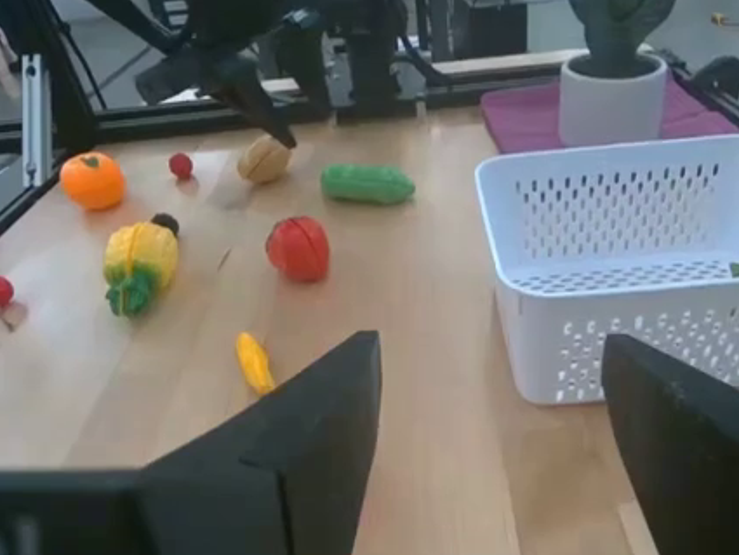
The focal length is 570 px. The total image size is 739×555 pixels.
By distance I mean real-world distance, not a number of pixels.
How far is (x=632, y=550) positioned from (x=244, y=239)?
14.81 inches

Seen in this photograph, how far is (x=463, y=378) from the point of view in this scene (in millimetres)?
332

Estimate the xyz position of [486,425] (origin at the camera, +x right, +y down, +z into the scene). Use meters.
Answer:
(0.064, 0.080, 0.302)

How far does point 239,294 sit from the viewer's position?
17.03 inches

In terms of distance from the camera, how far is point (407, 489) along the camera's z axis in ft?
0.914

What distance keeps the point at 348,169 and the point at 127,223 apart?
0.696ft

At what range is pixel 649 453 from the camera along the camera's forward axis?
85 millimetres

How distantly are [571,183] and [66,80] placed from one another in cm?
60.1

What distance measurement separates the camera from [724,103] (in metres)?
0.547

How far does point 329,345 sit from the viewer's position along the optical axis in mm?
373

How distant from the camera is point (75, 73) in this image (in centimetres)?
70.1

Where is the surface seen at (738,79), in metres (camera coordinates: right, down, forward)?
(0.426, -0.230, 0.603)

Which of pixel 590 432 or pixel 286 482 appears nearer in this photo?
pixel 286 482

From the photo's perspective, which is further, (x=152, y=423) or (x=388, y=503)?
(x=152, y=423)

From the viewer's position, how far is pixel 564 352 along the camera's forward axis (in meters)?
0.269

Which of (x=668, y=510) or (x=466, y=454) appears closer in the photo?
(x=668, y=510)

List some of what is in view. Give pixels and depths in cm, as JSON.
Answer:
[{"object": "tupperware", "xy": [684, 267], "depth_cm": 37.2}]

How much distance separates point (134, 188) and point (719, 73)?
0.649 m
